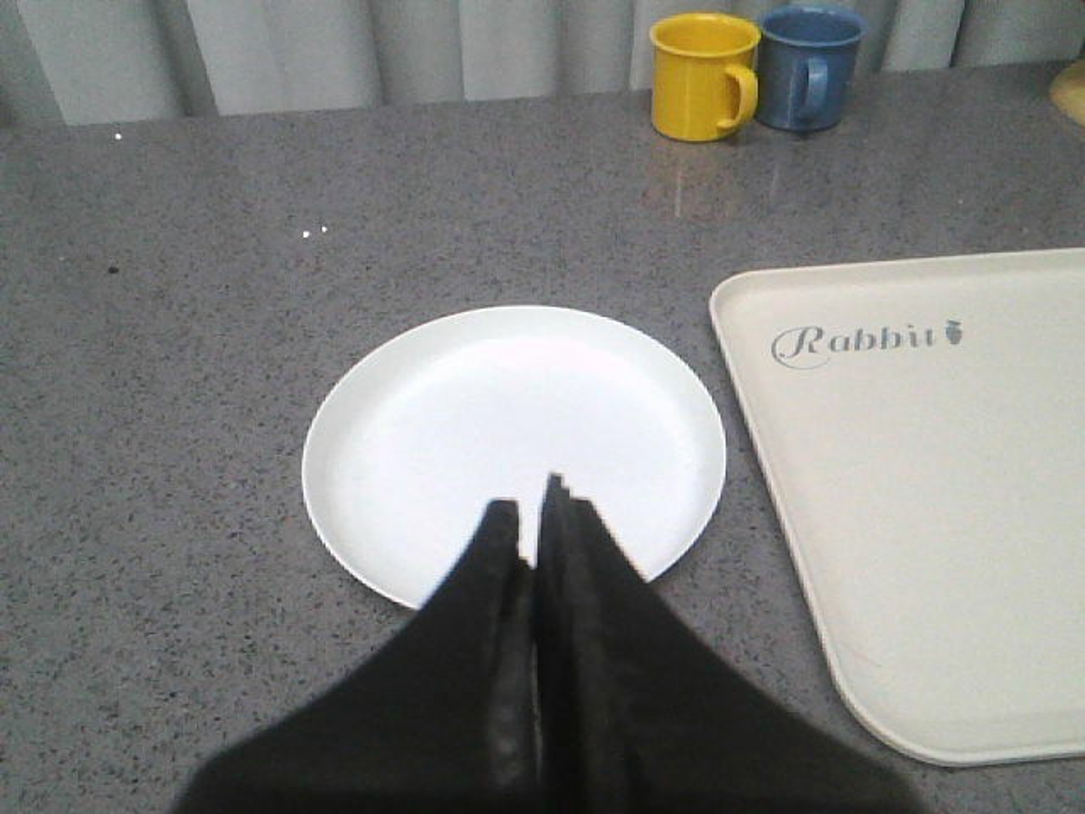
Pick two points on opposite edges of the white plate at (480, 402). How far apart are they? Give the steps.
True size: about 18.4 cm
Opposite edges: (303, 475), (721, 424)
Apparent size = sqrt((721 - 303)^2 + (475 - 424)^2) = 421 px
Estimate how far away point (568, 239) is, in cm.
52.3
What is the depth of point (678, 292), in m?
0.48
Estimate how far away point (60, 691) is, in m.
0.31
